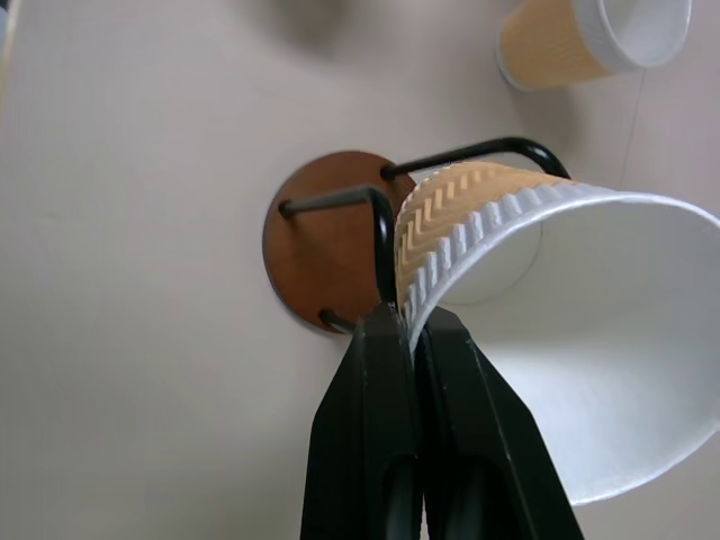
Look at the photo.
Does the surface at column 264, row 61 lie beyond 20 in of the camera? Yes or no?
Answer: No.
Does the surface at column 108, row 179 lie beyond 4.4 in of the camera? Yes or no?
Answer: Yes.
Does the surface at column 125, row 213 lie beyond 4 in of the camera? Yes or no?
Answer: Yes.
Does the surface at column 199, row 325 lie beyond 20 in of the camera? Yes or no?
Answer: No.
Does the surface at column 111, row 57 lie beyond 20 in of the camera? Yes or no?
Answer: No.
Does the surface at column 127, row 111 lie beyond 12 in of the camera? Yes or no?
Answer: No.
